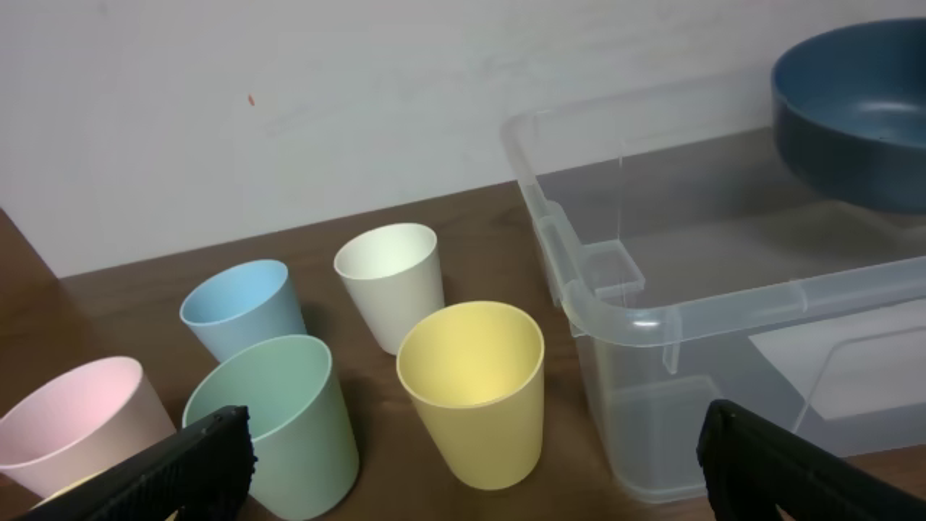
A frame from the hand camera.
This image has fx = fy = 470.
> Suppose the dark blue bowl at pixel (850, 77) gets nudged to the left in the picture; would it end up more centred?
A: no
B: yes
B: yes
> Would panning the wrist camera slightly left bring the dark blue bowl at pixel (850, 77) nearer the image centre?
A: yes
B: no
B: no
